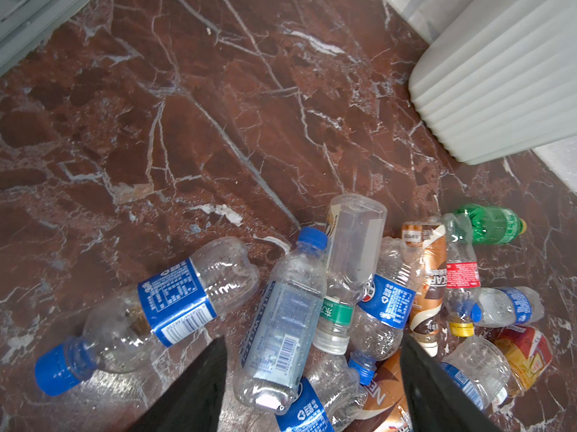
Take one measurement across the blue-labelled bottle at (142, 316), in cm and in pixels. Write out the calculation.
True span ≈ 5.5 cm
Opposite edges: (125, 288), (163, 349)
Span in the image = √((163 − 125)² + (349 − 288)²) = 72 px
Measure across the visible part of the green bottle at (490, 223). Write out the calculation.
True span ≈ 5.6 cm
Opposite edges: (488, 244), (493, 206)
Span in the image = √((493 − 488)² + (244 − 206)²) = 38 px
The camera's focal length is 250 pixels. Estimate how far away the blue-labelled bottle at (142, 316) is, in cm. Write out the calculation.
Distance from the camera = focal length × true span / span in the image = 250 × 5.5 / 72 = 19.1 cm
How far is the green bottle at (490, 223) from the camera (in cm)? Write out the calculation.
Distance from the camera = focal length × true span / span in the image = 250 × 5.6 / 38 = 36.8 cm
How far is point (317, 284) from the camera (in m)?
0.246
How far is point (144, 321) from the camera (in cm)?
18.4
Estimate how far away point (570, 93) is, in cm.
27.8
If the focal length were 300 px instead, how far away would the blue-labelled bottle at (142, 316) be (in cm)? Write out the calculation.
Distance from the camera = focal length × true span / span in the image = 300 × 5.5 / 72 = 22.9 cm
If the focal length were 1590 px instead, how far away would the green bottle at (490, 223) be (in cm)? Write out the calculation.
Distance from the camera = focal length × true span / span in the image = 1590 × 5.6 / 38 = 234.3 cm
